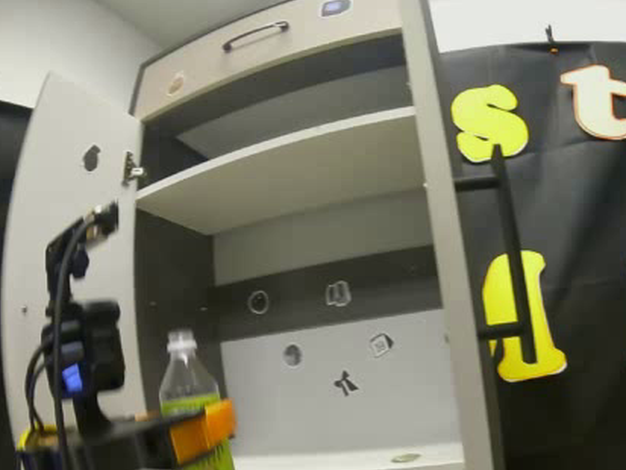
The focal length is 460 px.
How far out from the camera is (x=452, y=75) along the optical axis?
3.804 feet

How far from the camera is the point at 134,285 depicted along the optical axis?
2.262 feet

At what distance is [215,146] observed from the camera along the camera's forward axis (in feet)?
2.916

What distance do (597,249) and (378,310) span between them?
553 millimetres

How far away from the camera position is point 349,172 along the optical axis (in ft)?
2.267

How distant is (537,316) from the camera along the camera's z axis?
0.901 m

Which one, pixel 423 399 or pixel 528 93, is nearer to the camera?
pixel 423 399

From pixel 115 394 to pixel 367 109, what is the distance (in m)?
0.657

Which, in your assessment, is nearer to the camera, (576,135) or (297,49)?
(297,49)

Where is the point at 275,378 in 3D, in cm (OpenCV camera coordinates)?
(-7.7, 29.8, 82.7)

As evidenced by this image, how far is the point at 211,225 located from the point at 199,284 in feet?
0.422

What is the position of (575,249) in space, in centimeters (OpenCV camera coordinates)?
(57.7, 0.7, 91.6)

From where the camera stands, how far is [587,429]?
2.570 ft

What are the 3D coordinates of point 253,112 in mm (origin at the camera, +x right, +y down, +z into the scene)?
(-116, -256, 783)

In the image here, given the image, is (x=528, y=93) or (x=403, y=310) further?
(x=528, y=93)

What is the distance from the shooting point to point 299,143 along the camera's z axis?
586 mm

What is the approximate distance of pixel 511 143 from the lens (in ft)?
3.425

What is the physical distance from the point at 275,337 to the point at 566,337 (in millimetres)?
617

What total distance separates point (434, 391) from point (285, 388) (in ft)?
0.918

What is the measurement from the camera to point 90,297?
59.0 centimetres

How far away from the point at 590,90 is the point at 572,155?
0.281m
